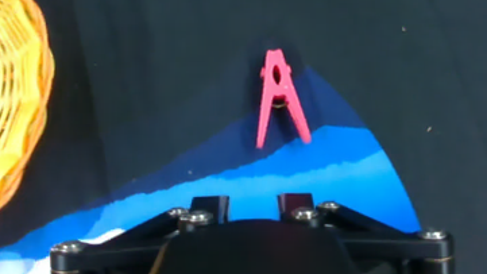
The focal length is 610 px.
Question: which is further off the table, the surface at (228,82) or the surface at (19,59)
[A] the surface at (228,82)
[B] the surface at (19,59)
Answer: B

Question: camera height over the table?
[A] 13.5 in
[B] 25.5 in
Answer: A

